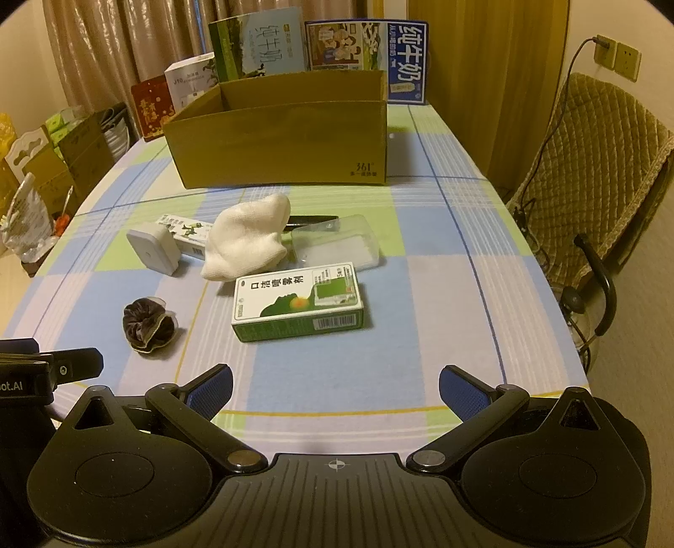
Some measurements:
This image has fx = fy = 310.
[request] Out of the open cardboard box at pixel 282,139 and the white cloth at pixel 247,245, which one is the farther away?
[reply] The open cardboard box is further.
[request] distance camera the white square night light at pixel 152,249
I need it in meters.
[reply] Depth: 0.319 m.
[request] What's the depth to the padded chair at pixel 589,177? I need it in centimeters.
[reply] Around 56.1 cm.
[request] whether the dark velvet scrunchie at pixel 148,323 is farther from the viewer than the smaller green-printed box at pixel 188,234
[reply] Nope
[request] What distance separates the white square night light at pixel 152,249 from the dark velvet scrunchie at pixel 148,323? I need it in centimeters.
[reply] roughly 9.9 cm
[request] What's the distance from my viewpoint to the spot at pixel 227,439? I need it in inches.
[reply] Somewhere near 2.5 in.
